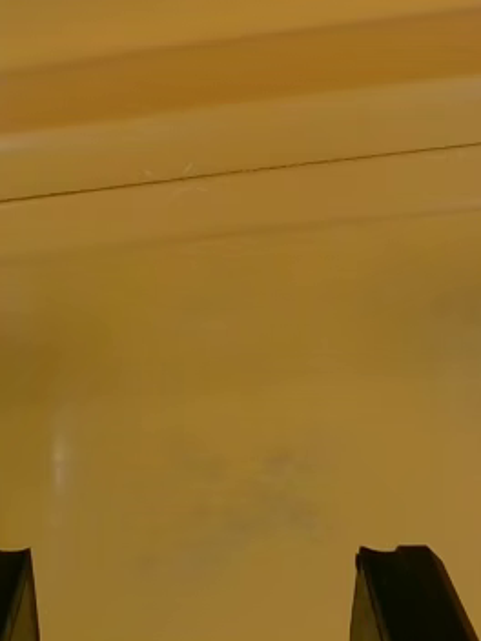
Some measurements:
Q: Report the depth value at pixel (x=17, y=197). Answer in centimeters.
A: 15.6
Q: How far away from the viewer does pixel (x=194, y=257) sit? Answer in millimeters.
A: 236
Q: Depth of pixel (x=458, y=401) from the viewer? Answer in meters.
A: 0.265
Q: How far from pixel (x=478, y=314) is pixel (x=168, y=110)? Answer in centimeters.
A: 14.2
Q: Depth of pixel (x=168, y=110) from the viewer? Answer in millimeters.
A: 151
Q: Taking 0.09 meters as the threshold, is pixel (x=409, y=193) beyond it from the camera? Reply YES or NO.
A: YES
